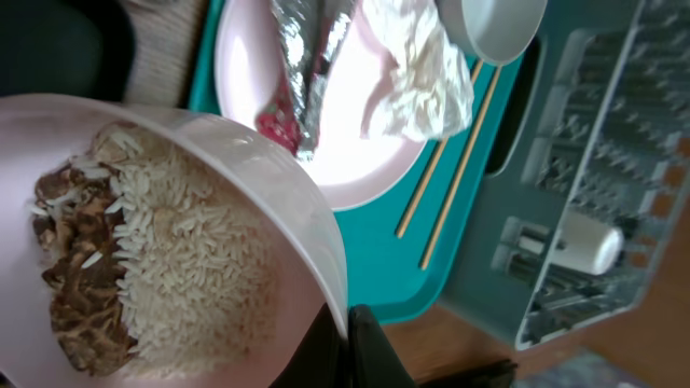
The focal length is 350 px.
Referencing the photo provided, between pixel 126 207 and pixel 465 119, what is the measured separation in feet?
0.806

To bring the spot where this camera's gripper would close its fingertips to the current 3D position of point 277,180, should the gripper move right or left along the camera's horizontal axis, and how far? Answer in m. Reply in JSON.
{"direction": "left", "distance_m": 0.017}

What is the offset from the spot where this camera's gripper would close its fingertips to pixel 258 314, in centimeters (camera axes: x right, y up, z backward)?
(-3.2, -1.0, -3.4)

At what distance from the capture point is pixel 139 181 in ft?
0.366

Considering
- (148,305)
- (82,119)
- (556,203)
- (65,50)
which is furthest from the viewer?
(556,203)

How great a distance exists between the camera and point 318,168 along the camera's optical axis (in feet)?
0.868

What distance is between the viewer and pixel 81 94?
17.3 cm

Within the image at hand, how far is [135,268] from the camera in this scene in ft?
0.393

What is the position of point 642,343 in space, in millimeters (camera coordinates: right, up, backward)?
(670, -335, -784)

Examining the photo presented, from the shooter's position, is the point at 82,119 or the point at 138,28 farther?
the point at 138,28

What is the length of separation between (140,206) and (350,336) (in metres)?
0.082

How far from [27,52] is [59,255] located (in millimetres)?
110

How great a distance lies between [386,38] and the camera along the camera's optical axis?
10.30 inches

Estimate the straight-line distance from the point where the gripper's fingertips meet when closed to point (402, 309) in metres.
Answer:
0.306

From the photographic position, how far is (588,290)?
60.9 centimetres

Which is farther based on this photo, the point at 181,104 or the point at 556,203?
the point at 556,203

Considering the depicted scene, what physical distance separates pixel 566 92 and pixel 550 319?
0.952 feet

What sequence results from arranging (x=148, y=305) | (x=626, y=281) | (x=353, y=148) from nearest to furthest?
(x=148, y=305) < (x=353, y=148) < (x=626, y=281)

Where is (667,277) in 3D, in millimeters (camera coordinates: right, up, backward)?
(717, -184, -772)

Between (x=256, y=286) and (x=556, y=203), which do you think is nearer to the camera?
(x=256, y=286)

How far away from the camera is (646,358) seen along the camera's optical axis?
0.775 m

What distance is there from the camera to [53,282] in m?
0.113

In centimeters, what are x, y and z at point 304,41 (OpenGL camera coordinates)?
(-2.3, 8.5, -19.3)

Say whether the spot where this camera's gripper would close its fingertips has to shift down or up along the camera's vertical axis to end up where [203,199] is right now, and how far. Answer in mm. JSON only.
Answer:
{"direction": "up", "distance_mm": 32}

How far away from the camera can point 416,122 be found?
281 mm

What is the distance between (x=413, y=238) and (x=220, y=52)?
0.254 m

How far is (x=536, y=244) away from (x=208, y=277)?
0.325 meters
